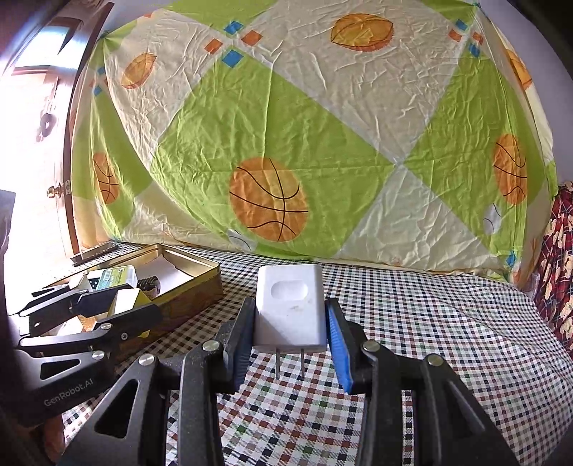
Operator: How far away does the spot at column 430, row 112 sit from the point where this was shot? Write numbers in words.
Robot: two hundred ninety-two millimetres
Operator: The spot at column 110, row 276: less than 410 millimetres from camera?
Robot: yes
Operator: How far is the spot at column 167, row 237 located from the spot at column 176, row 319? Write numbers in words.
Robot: three hundred thirty millimetres
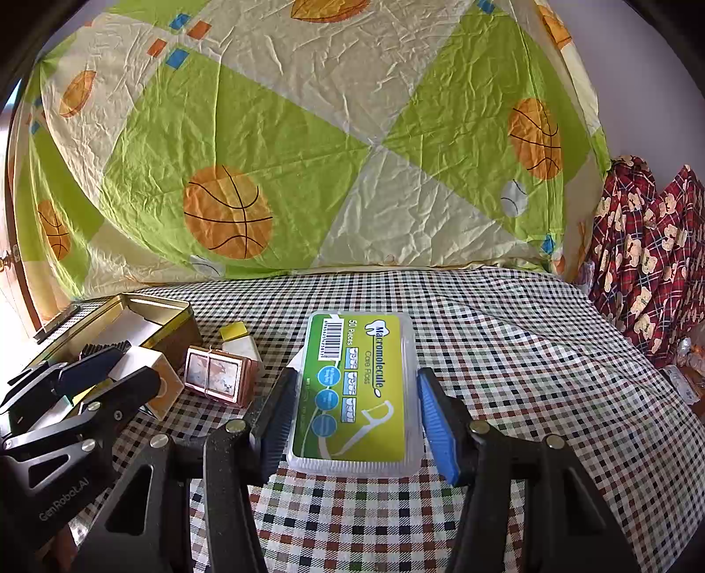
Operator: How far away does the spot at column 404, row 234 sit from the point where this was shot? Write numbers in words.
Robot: four hundred sixteen millimetres
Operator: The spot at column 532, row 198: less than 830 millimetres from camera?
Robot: yes
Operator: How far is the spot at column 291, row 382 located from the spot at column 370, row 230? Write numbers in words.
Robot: three hundred forty-one millimetres
